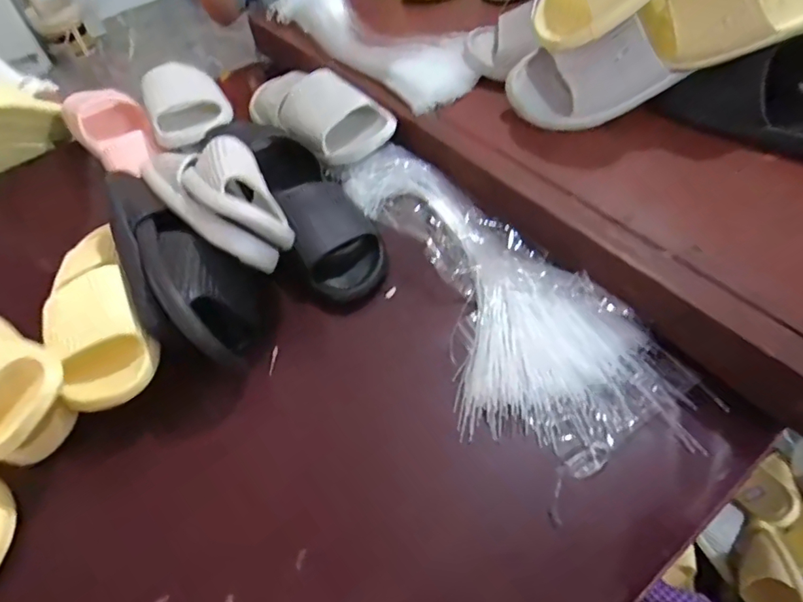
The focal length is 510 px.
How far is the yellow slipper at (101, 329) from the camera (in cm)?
53.1
